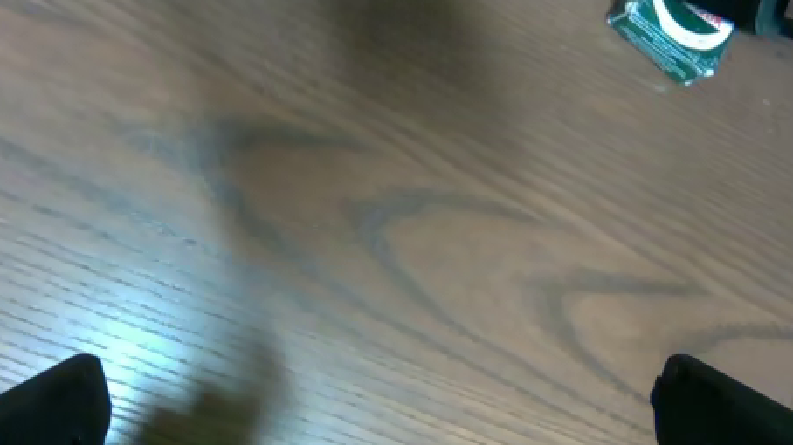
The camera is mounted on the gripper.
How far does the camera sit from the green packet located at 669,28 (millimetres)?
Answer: 311 millimetres
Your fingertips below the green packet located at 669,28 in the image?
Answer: Yes
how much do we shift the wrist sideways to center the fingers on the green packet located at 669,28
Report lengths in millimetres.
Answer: Right by 163 millimetres
